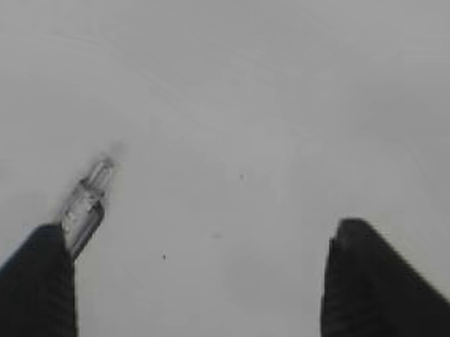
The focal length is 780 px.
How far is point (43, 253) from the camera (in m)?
0.10
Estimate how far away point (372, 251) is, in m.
0.10
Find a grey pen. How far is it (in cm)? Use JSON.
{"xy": [81, 213], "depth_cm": 30.3}
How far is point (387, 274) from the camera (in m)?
0.10
